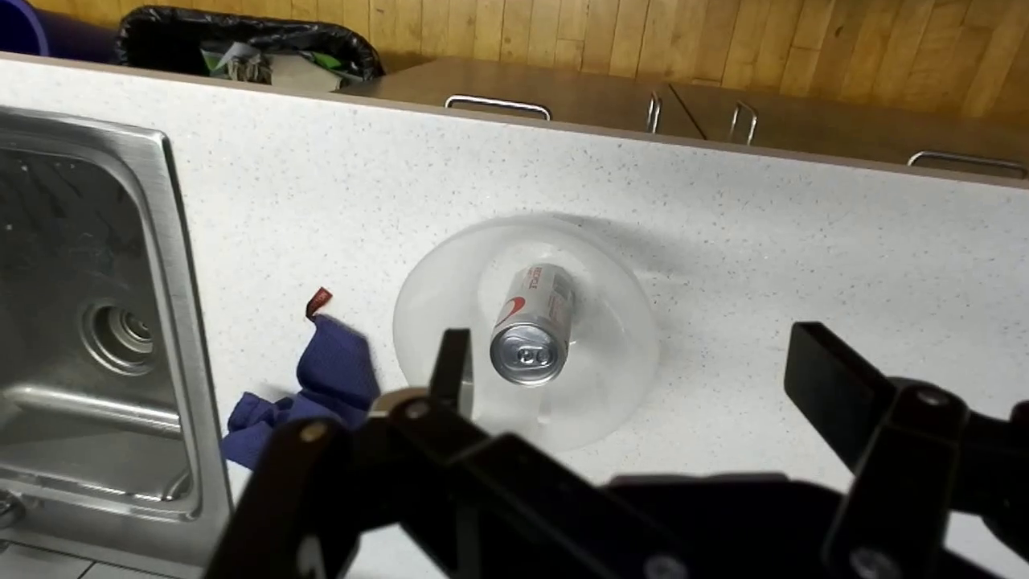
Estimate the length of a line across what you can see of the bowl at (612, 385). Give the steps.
Actual span ≈ 19.4 cm
Edges: (420, 259), (645, 397)
Apparent span = √((645 - 420)² + (397 - 259)²) = 264 px
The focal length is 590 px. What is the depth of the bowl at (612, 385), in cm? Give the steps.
Distance = focal length · actual span / apparent span = 590 · 19.4 / 264 = 43.4 cm
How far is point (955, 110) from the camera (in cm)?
133.2
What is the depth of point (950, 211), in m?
0.427
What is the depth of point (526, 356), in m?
0.424
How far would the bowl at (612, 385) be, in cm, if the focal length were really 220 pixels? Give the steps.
Distance = focal length · actual span / apparent span = 220 · 19.4 / 264 = 16.2 cm
